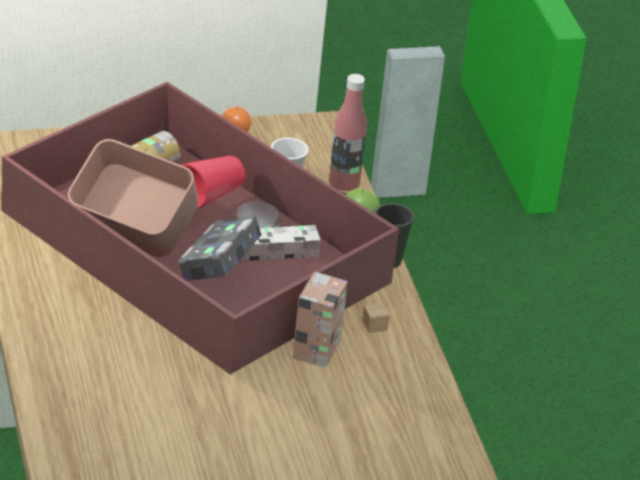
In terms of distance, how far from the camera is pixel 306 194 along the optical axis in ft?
14.128

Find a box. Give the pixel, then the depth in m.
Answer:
[319,319], 3.980 m

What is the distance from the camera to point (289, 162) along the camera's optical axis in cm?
430.7

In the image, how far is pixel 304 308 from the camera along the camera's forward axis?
3.978 metres

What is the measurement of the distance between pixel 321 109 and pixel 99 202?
2.180 metres

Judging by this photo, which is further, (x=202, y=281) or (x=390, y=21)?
(x=390, y=21)

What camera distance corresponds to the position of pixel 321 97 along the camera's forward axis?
6409 millimetres

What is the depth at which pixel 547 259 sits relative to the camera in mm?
5906

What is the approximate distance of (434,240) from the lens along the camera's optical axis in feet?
19.453

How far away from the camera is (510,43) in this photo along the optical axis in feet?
19.956

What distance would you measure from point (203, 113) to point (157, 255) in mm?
377

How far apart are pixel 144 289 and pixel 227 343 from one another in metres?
0.205

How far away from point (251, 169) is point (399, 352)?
0.518 m

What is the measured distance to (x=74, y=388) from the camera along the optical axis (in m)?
3.936

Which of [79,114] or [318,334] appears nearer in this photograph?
[318,334]

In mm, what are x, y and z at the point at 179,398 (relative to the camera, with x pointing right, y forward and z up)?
(-232, 3939, -262)

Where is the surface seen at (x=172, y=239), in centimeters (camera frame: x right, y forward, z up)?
(-25.8, 415.9, 0.1)
